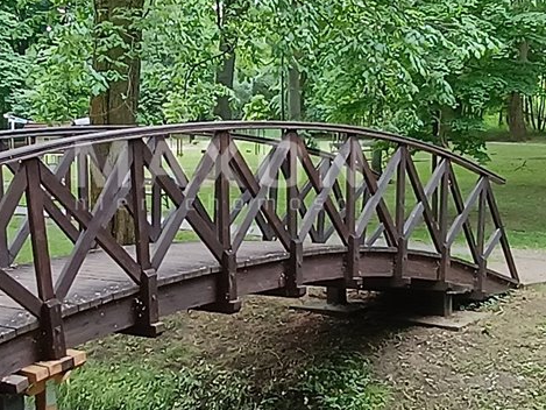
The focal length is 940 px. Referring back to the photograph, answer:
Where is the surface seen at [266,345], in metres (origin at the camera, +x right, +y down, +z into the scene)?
(-0.08, 1.46, 9.90)

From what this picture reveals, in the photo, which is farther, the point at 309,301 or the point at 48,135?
the point at 309,301

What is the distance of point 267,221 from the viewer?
25.7ft

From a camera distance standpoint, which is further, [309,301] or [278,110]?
[278,110]

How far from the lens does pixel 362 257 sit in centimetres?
883

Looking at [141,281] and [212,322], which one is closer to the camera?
[141,281]

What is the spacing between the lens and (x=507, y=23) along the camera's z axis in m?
14.9

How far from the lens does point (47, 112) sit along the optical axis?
481 inches

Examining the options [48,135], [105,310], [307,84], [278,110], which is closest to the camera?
[105,310]

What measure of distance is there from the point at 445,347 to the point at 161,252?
3798 millimetres

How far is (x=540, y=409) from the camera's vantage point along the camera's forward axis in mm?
8148

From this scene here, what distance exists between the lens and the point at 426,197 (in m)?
9.50

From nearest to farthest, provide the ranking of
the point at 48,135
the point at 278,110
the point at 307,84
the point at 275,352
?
1. the point at 48,135
2. the point at 275,352
3. the point at 307,84
4. the point at 278,110

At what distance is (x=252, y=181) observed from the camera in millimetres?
7348

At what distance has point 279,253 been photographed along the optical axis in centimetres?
800

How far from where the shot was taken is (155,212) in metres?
8.84

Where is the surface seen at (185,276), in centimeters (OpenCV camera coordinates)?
(-66, 54, 706)

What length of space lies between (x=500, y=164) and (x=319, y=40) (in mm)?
15934

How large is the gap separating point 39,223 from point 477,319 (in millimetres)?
5511

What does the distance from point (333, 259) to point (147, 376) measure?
8.17 ft

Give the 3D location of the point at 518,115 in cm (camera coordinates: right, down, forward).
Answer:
(1014, -370, 3958)

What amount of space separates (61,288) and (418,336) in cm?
475

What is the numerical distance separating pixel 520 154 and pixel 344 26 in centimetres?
2037
